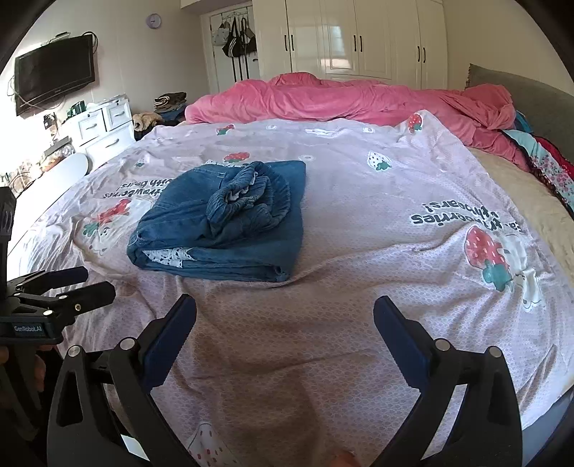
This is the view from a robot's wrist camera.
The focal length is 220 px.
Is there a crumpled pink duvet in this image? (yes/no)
Yes
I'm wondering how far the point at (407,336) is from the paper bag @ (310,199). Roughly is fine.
Not in frame
